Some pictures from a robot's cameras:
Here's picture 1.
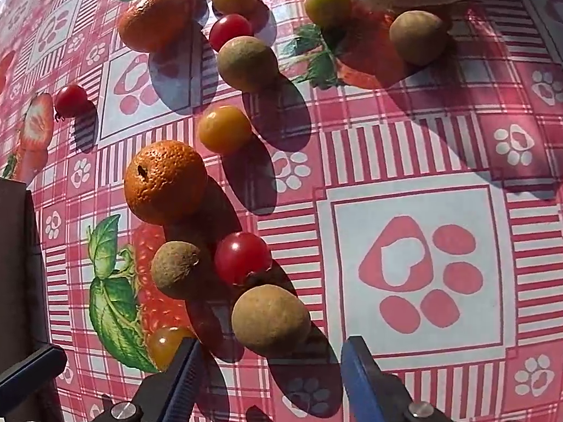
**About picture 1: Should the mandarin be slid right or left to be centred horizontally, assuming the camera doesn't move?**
right

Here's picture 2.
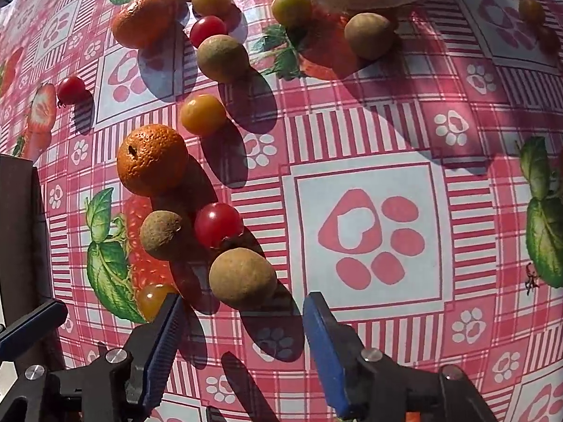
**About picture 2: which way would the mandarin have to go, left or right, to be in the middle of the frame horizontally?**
right

